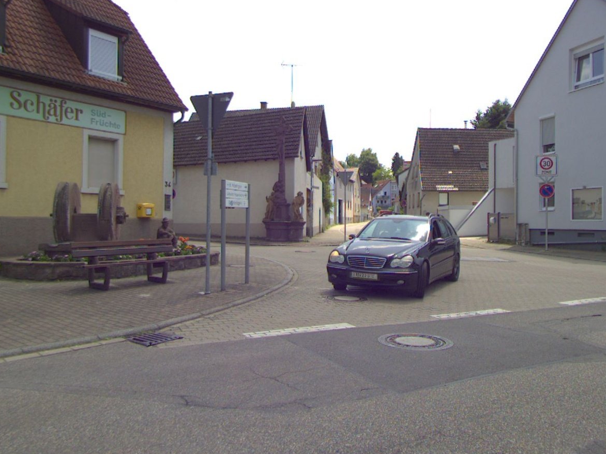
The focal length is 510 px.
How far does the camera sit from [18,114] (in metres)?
13.5

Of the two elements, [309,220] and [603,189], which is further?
[309,220]

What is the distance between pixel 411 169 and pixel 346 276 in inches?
1668

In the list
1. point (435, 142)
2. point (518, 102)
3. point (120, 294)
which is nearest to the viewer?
point (120, 294)

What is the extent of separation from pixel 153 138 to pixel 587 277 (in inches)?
523

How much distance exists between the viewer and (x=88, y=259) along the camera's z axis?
8.77 m

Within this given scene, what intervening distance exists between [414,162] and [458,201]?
1236cm

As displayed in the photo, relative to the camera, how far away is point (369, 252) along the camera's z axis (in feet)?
28.5

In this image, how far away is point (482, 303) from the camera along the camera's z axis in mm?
8337

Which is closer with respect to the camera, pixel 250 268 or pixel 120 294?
pixel 120 294

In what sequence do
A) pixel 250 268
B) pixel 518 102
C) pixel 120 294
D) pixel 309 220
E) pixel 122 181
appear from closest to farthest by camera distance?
pixel 120 294, pixel 250 268, pixel 122 181, pixel 518 102, pixel 309 220

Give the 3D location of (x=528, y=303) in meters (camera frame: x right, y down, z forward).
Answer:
(3.71, 1.21, 8.41)

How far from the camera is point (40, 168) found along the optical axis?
1402cm

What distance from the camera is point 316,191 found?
39.8 metres

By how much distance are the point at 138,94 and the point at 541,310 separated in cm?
1309

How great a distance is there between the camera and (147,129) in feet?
55.0

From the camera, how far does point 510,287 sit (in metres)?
10.0

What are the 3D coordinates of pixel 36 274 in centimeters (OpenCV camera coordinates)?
(-497, 85, 952)

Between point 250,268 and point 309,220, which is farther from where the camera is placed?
point 309,220

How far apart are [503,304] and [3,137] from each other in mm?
12626

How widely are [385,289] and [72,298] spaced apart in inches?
202

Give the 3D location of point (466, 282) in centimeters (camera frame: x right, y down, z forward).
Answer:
(331, 108, 1038)

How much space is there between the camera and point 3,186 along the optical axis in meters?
13.3
